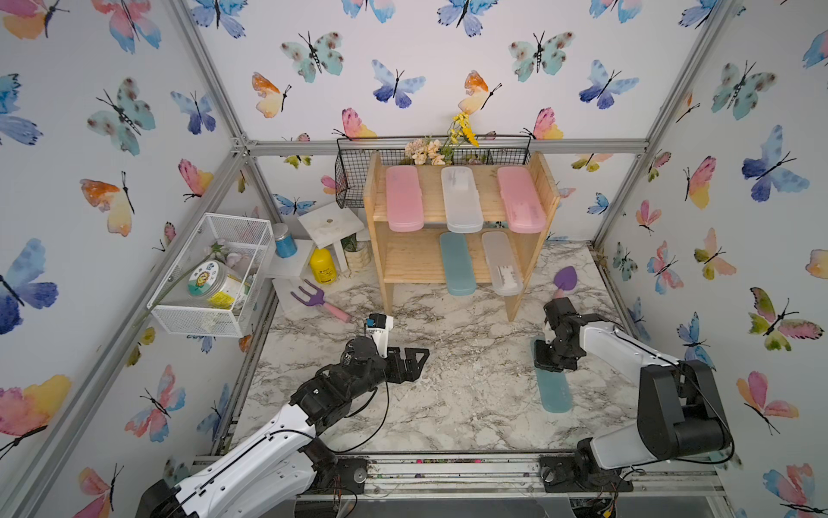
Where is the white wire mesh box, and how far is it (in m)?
(213, 287), 0.634 m
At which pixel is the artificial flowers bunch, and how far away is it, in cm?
(421, 152), 83.9 cm
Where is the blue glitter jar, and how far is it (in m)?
(286, 245), 0.962 m
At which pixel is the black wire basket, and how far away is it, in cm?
(352, 152), 94.3 cm
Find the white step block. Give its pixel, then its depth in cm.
(284, 273), 96.7 cm
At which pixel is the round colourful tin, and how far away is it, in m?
(208, 278), 0.644 m
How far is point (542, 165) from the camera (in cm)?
72.7
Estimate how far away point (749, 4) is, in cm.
69.2
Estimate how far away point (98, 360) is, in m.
0.52
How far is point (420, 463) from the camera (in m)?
0.78
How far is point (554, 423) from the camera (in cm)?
83.6
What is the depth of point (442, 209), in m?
0.69
